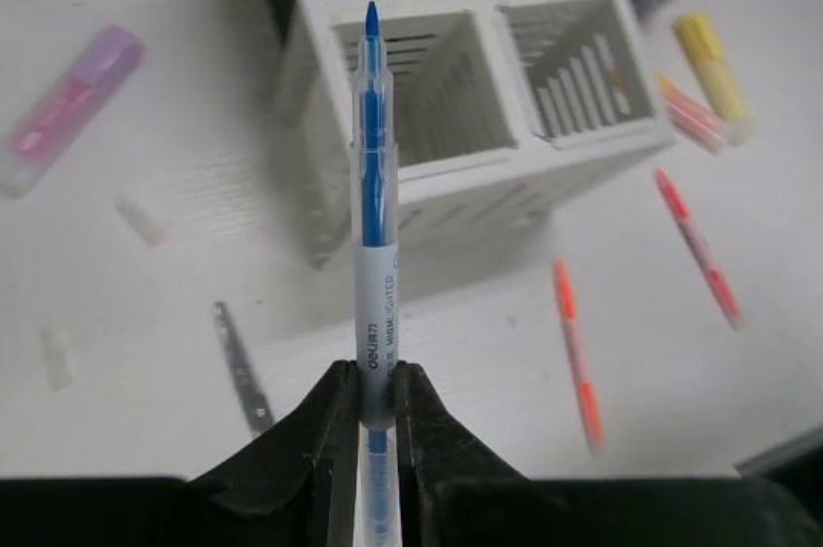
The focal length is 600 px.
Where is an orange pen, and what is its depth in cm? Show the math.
Position in the image: (563, 291)
Edge pixels: (557, 260), (597, 450)
Apparent span = sqrt((597 - 557)^2 + (450 - 260)^2) = 194 px
Physical span: about 14.2 cm
Depth = focal length * physical span / apparent span = 600 * 14.2 / 194 = 43.9 cm
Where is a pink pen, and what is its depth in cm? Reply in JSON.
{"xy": [48, 130], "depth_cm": 34.4}
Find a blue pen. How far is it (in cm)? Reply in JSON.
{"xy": [374, 216], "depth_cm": 12.7}
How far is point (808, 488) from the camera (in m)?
0.48
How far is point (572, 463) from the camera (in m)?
0.43
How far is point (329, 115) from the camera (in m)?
0.30
